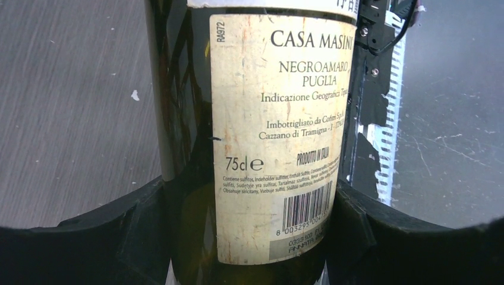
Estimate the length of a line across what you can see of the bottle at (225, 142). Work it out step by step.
True size ≈ 6.3 cm
Edges: (159, 142), (341, 142)
Size in pixels = 341 − 159 = 182 px
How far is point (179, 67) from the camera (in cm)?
7.2
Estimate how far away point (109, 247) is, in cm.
6.4
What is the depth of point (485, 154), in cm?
40.3
